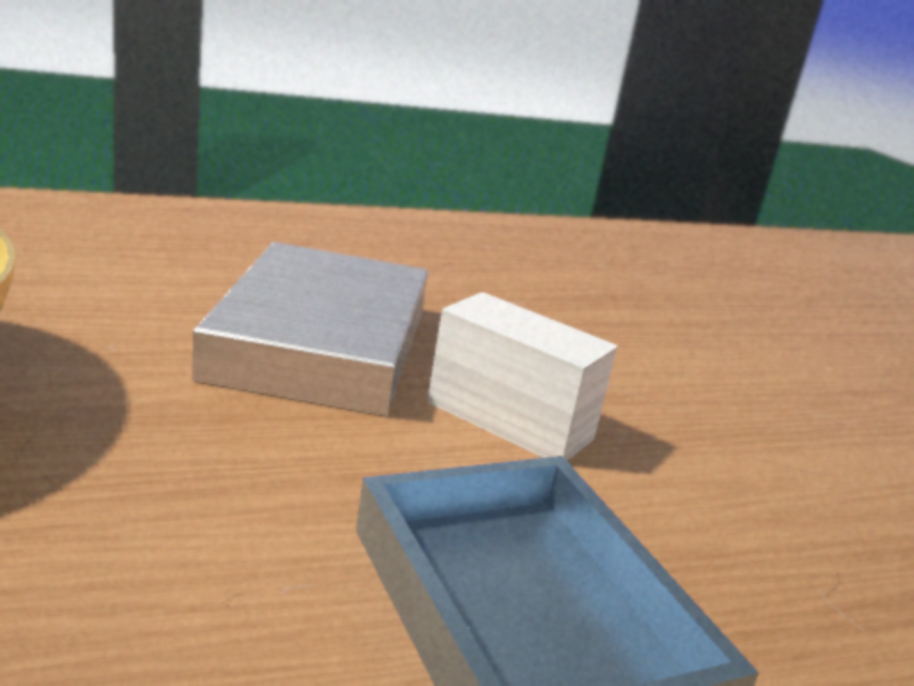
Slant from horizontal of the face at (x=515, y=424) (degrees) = 90
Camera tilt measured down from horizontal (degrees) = 25
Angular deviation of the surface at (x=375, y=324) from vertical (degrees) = 90
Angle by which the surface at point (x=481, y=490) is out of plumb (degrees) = 0
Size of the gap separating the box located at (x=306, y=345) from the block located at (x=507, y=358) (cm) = 1.1
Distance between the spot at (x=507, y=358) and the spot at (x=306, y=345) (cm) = 6.3
